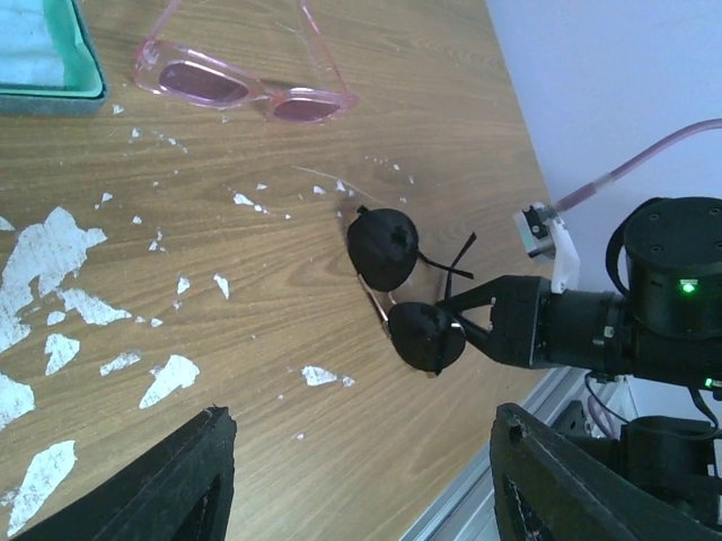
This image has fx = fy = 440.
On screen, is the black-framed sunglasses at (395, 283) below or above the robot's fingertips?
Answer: above
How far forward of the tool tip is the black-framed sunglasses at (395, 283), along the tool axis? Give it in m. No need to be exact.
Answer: 0.24
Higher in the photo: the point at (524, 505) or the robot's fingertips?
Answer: the robot's fingertips
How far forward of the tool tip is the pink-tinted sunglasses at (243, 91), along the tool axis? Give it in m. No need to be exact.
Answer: 0.22
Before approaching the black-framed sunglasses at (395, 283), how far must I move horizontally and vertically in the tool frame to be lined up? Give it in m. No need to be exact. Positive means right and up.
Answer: +0.03, -0.08
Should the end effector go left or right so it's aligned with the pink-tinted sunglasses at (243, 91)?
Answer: left
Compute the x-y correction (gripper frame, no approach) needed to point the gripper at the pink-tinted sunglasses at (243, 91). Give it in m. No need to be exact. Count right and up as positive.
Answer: -0.07, +0.06
